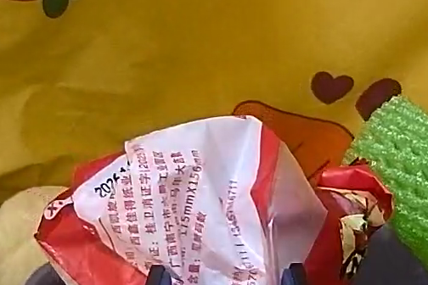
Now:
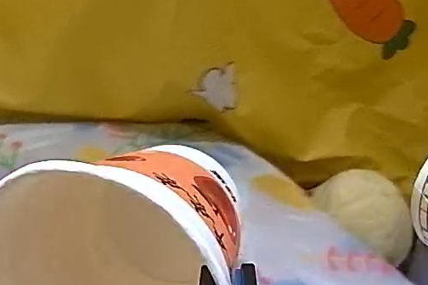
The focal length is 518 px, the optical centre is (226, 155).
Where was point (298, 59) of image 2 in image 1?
out of view
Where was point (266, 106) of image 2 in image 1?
out of view
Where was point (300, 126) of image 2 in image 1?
out of view
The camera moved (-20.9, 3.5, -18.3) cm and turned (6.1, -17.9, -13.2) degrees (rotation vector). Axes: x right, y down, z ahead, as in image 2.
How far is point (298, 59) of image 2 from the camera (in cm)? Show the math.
Match in image 1: out of view, so can't triangulate
Estimated depth ≈ 64.9 cm
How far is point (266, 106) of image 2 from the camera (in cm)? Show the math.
Match in image 1: out of view, so can't triangulate
Estimated depth ≈ 61.9 cm
